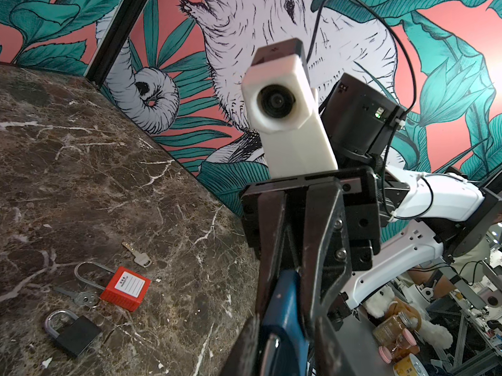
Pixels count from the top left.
After a quarter turn to the left, which edge would the red padlock near [124, 291] be closer to, the top or bottom? Format: JSON -> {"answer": "bottom"}
If a ripple spread out evenly in all directions from the camera, which object would it pass second, the black padlock near [77, 336] or the small silver key near [141, 257]? Format: JSON -> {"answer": "the small silver key"}
